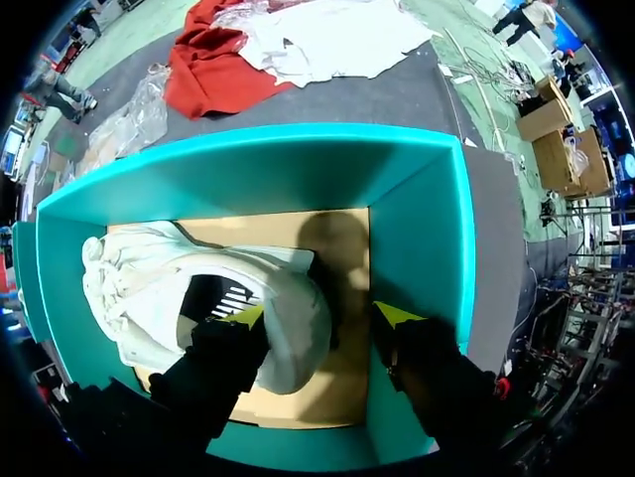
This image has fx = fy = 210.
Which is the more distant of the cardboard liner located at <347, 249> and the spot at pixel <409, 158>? The cardboard liner located at <347, 249>.
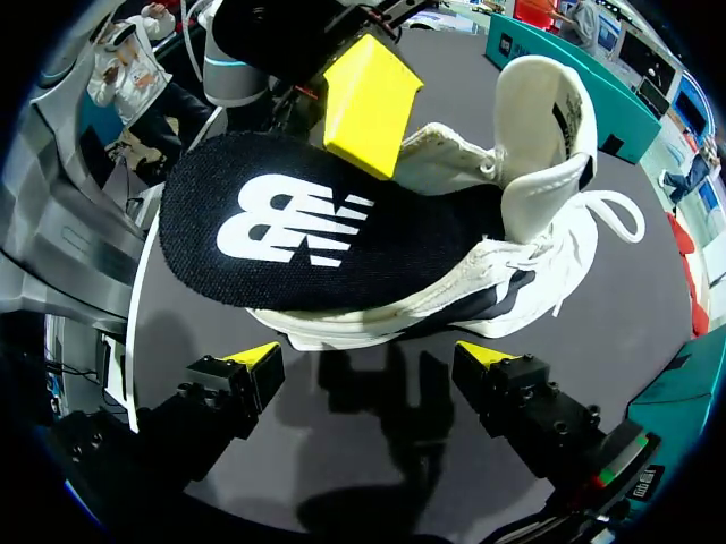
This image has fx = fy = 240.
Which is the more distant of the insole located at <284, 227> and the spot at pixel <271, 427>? The spot at pixel <271, 427>.
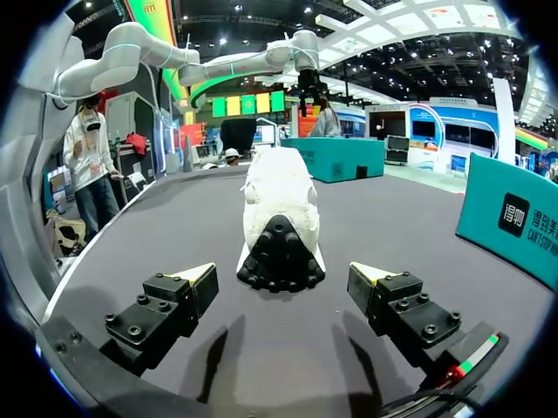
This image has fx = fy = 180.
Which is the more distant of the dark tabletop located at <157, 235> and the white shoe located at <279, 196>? The dark tabletop.
